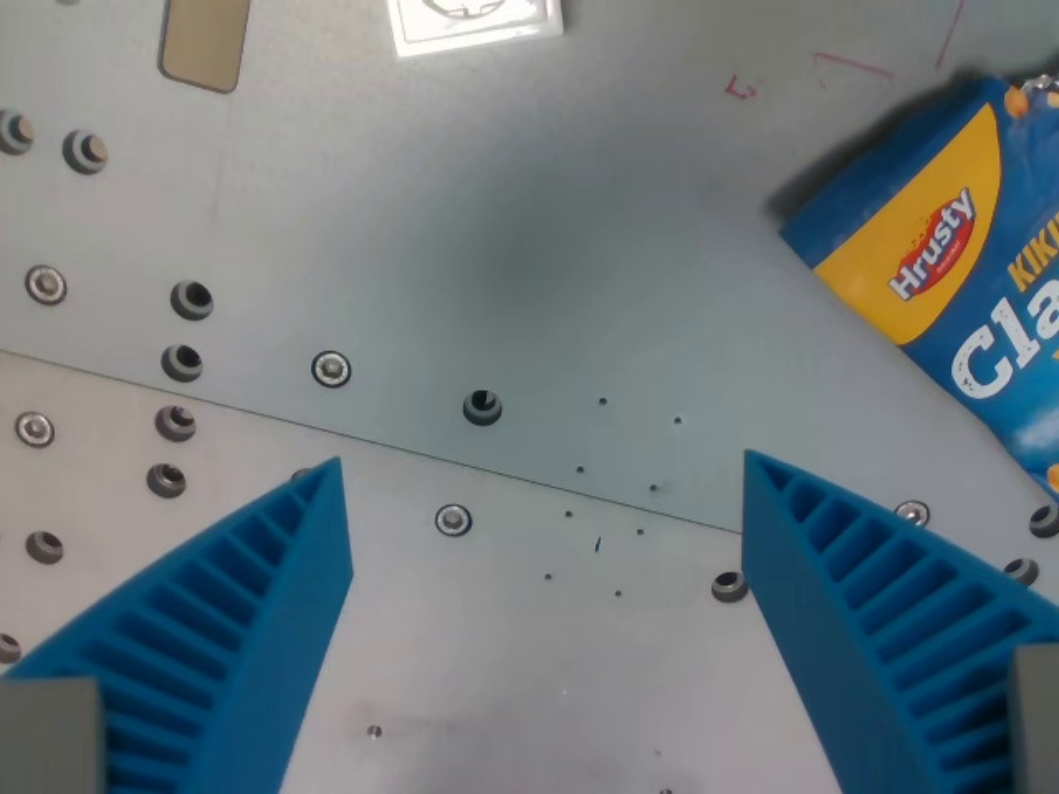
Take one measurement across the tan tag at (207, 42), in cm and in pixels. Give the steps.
Actual size ≈ 3.4 cm
Edge pixels: (162, 35), (242, 48)
Size in the image = √((242 − 162)² + (48 − 35)²) = 81 px
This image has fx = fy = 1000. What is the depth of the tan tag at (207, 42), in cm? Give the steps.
Depth = focal length × actual size ÷ size in the image = 1000 × 3.4 ÷ 81 = 42.0 cm
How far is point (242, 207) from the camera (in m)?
0.47
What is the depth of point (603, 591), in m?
0.56
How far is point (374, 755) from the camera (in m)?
0.61
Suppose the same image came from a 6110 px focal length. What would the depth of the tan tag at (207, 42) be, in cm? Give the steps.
Depth = focal length × actual size ÷ size in the image = 6110 × 3.4 ÷ 81 = 256.5 cm
